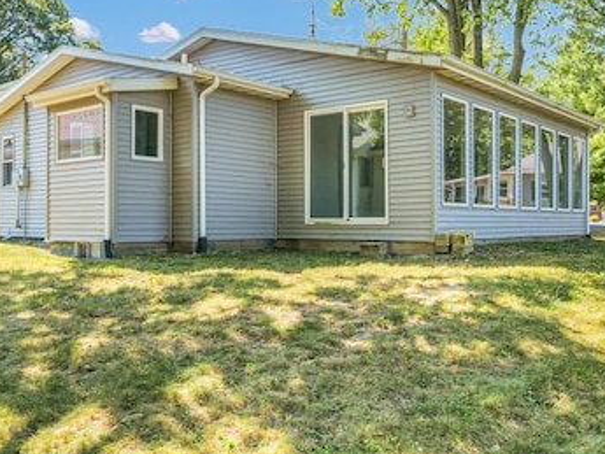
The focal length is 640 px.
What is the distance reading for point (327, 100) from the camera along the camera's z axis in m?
10.4

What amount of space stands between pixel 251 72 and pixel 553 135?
7.00 meters

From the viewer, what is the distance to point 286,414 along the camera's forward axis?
11.7ft

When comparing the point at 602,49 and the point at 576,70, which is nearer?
the point at 602,49

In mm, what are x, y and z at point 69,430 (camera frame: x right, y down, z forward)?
(-1233, 1070, 3356)

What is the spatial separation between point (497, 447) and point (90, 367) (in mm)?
2522

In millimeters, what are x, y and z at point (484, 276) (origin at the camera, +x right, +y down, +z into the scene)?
(1895, 501, 6950)

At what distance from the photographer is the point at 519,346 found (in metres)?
4.65

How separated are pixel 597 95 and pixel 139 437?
29629 millimetres

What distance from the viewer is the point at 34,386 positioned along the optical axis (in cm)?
390

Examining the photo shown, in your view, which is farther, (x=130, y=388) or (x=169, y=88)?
(x=169, y=88)

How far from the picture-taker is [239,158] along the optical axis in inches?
408

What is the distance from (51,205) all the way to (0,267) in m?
2.59

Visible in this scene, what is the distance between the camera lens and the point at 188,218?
9897 millimetres

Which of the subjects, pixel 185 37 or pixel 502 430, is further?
pixel 185 37

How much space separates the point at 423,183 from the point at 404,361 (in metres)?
5.64

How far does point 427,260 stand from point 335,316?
378 centimetres

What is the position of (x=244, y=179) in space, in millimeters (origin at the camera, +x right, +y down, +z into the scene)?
(-966, -789, 10473)

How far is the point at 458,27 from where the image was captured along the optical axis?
17.6 m

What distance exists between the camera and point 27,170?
11742mm

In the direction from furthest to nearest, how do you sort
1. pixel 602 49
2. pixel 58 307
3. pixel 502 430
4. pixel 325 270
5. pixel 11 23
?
pixel 11 23 > pixel 602 49 > pixel 325 270 > pixel 58 307 > pixel 502 430

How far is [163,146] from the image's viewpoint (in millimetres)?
9950

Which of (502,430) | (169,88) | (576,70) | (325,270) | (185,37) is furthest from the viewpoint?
(576,70)
